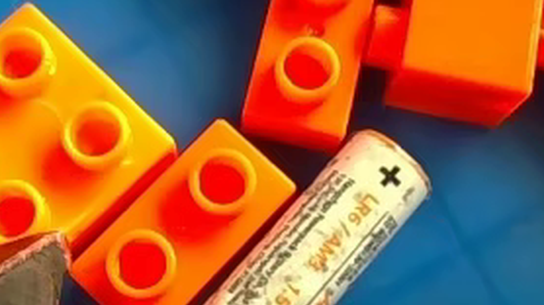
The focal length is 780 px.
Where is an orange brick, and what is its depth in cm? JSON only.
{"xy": [188, 225], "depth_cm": 11.2}
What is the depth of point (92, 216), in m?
0.112
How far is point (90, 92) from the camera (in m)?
0.115
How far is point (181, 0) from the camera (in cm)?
13.4
